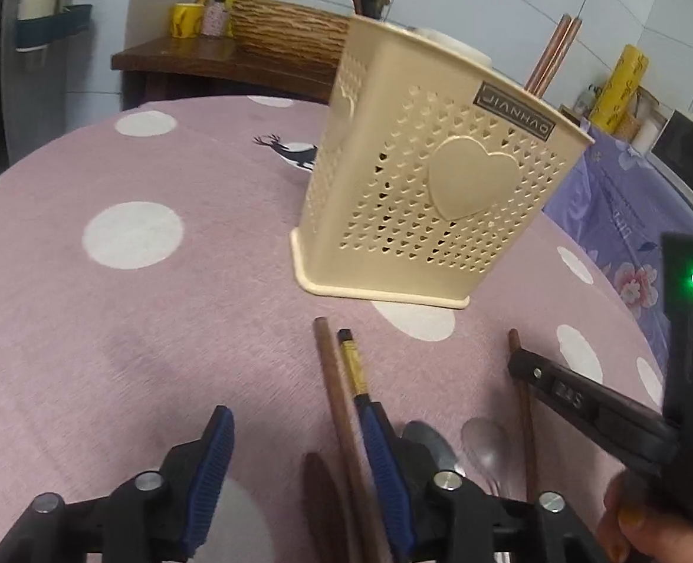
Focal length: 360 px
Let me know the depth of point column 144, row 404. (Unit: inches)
It's about 5.3 in away.

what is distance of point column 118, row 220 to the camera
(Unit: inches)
Close to 8.2 in.

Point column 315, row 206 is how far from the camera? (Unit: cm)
Depth: 20.4 cm.

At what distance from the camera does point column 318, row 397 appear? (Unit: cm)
It's 17.0 cm away.

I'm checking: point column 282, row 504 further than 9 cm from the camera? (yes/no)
Yes

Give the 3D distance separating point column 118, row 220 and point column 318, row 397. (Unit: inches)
6.9 in or so.

